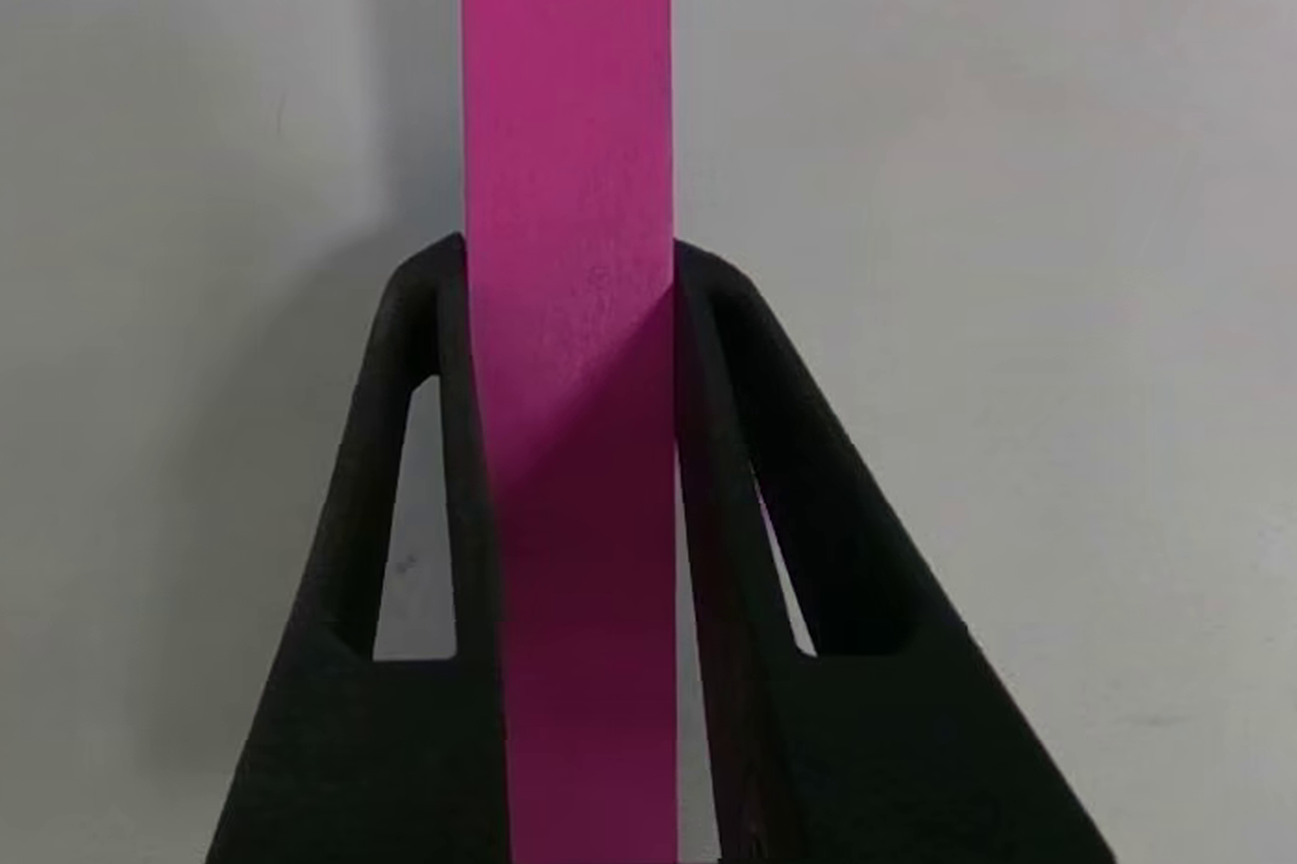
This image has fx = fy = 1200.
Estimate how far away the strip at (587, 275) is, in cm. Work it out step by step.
Real size ≈ 1.9 cm
Endpoints: (466, 277), (672, 274)
Apparent size = √((672 - 466)² + (277 - 274)²) = 206 px
Depth = focal length · real size / apparent size = 1200 · 1.9 / 206 = 11.1 cm
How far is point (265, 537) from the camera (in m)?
0.130
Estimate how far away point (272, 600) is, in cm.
13.0
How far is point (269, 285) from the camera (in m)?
0.135
